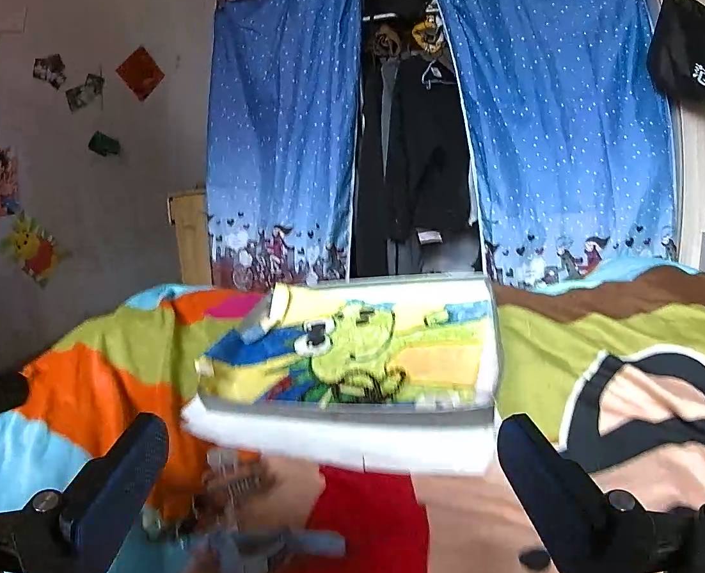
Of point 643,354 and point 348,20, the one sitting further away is point 348,20.
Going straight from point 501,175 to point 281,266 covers 816 mm.
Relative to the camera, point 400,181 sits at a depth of 1196 mm.
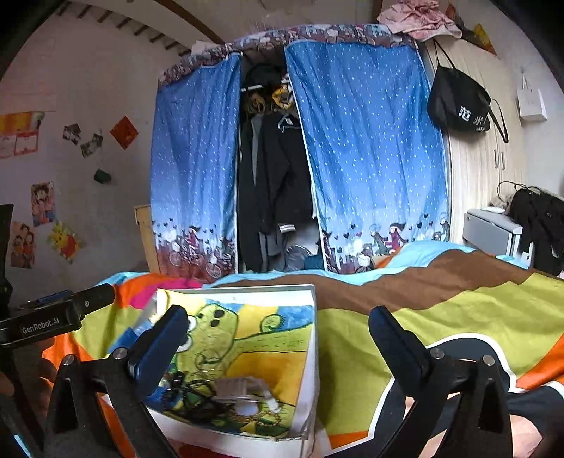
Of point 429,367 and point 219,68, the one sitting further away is point 219,68.
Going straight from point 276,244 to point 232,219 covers 280 mm.
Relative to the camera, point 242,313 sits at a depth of 376 mm.
